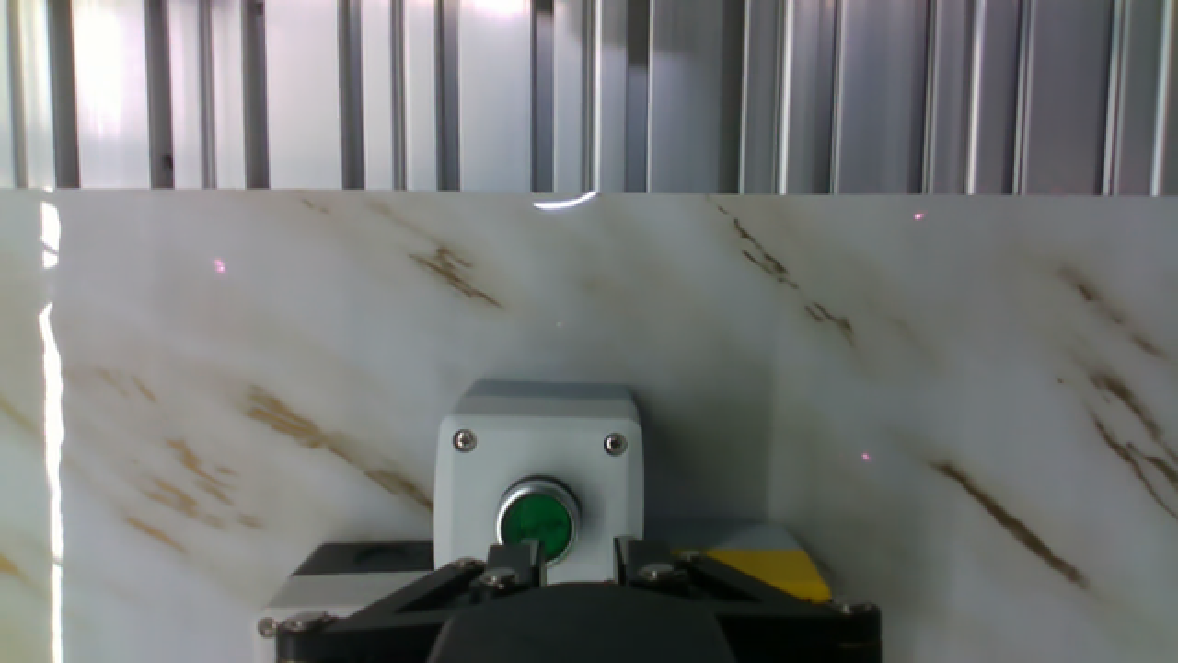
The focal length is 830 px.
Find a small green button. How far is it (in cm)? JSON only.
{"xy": [538, 518], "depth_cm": 27.9}
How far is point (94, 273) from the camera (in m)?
0.351
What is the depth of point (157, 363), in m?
0.355
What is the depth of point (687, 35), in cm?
34.7
